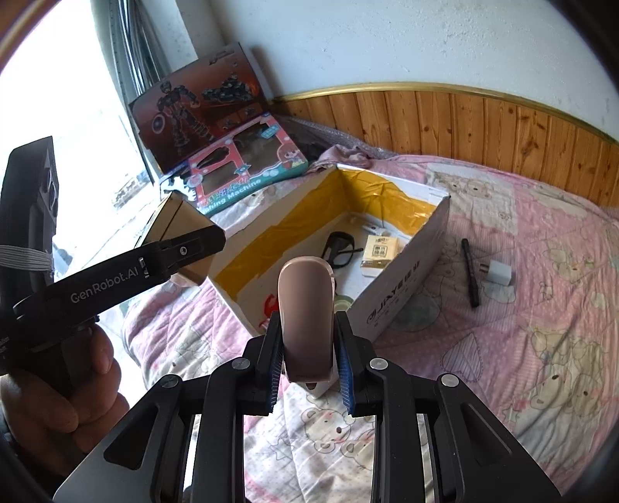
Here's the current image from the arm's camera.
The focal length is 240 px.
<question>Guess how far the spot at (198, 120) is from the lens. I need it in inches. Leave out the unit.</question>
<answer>25.9</answer>
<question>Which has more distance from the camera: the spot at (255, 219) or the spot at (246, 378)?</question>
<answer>spot at (255, 219)</answer>
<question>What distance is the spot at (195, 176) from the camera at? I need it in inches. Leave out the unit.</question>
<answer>26.3</answer>
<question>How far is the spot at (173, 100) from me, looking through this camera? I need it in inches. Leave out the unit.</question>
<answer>23.1</answer>
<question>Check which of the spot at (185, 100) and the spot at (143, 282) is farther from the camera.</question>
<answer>spot at (185, 100)</answer>
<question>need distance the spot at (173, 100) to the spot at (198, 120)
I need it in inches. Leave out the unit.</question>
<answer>4.8</answer>
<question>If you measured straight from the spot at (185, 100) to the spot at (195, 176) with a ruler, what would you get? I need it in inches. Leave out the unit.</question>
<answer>11.3</answer>
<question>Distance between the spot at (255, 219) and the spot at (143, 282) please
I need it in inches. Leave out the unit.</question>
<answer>9.8</answer>
